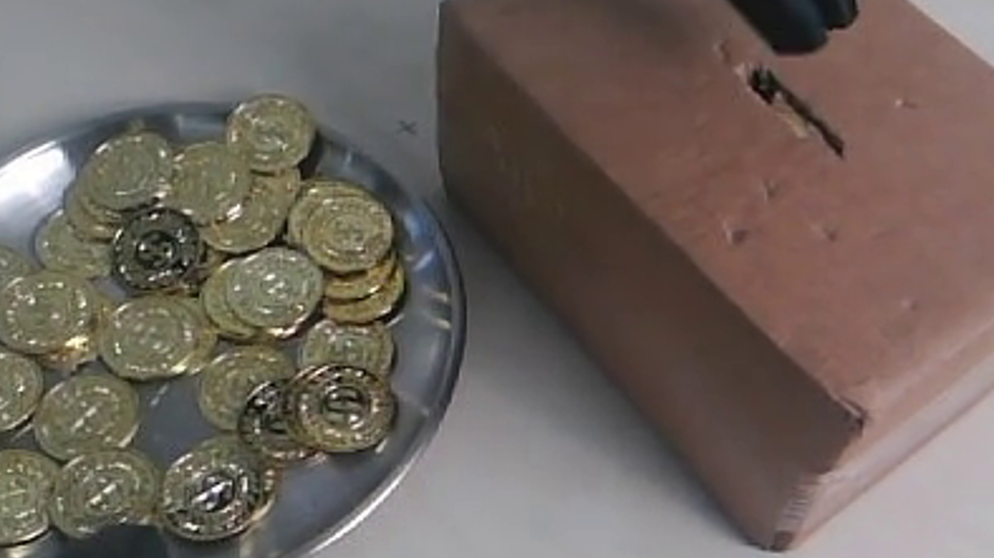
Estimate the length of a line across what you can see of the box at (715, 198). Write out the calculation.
Actual size: about 16.1 cm
Edges: (570, 326), (924, 15)
Size in pixels = sqrt((924 - 570)^2 + (326 - 15)^2) = 471 px
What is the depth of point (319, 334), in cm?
44.8
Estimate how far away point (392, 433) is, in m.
0.43
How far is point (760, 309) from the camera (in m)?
0.34
